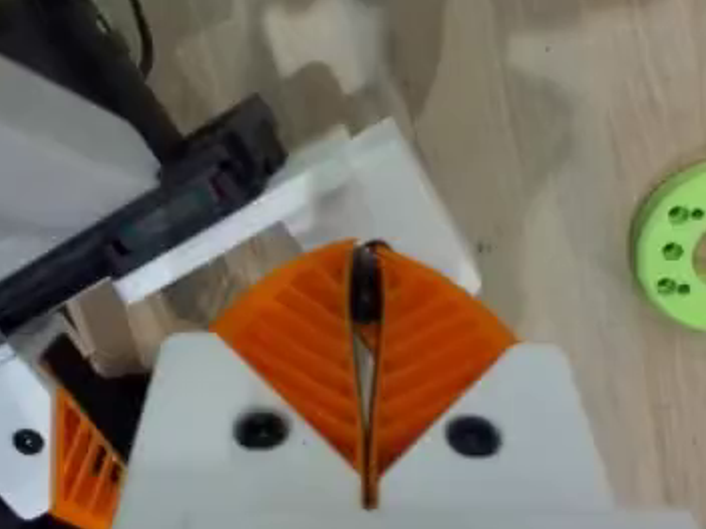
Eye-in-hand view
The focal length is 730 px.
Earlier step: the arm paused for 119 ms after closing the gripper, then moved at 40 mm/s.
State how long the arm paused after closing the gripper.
119 ms
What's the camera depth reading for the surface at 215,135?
I'd say 196 mm.
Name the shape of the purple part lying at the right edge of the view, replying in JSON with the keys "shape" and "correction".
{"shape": "round, ring-like", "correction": "the part at the right edge is lime green, not purple"}
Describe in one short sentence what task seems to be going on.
A gripper is holding a small dark object between its fingers above a work surface.
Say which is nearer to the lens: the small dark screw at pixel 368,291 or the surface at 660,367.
The small dark screw at pixel 368,291 sits closer.
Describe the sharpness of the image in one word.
Blurry
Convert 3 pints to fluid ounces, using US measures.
48 US fluid ounces
